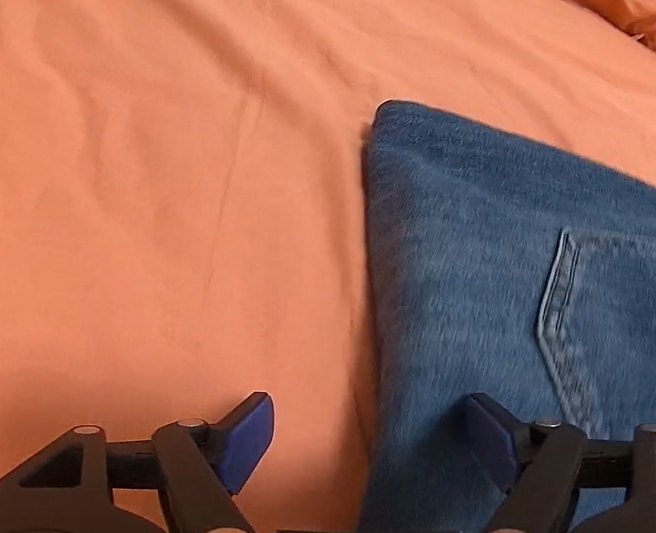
(1) Work out how far the orange bed sheet at pixel column 109, row 146 is from the camera's viewpoint.
Solution: 22.6cm
(2) Is the surface at column 288, row 85 in front of the surface at column 145, row 362, as seen from the camera?
Solution: nope
(3) Between the orange bed sheet at pixel column 109, row 146 and the surface at column 44, row 166, what's the distance?
Solution: 3.7cm
(4) What distance is the surface at column 67, row 36 from the camera at?
Solution: 26.2cm
(5) What depth does the camera see the surface at column 450, row 416 at?
Solution: 15.3cm
(6) How far is the surface at column 342, row 260 from where the picture was taken?
Solution: 22.1cm
